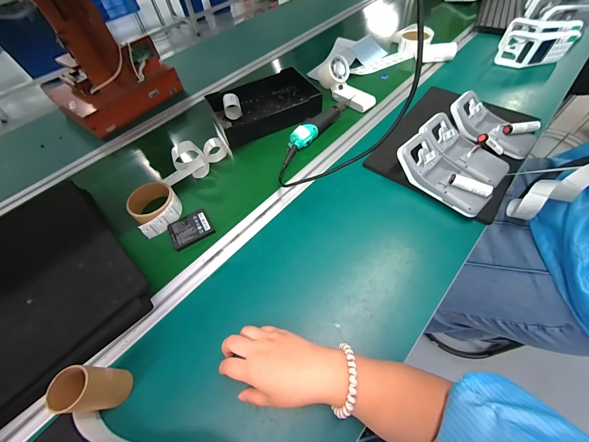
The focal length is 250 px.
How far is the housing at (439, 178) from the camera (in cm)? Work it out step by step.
Endpoints: (402, 145), (481, 209)
Actual size ≈ 18.5 cm
Size in pixels = √((481 − 402)² + (209 − 145)²) = 102 px
Distance = focal length × actual size ÷ size in pixels = 250 × 18.5 ÷ 102 = 45.3 cm
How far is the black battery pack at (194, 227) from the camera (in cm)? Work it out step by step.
Endpoints: (171, 241), (210, 220)
Actual size ≈ 8.2 cm
Size in pixels = √((210 − 171)² + (241 − 220)²) = 44 px
Distance = focal length × actual size ÷ size in pixels = 250 × 8.2 ÷ 44 = 46.6 cm
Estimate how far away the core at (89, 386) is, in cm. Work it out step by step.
Endpoints: (47, 389), (132, 389)
Actual size ≈ 10.2 cm
Size in pixels = 132 − 47 = 85 px
Distance = focal length × actual size ÷ size in pixels = 250 × 10.2 ÷ 85 = 30.0 cm
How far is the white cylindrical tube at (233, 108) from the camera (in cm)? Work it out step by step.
Endpoints: (228, 93), (234, 120)
Actual size ≈ 7.1 cm
Size in pixels = √((234 − 228)² + (120 − 93)²) = 28 px
Distance = focal length × actual size ÷ size in pixels = 250 × 7.1 ÷ 28 = 63.4 cm
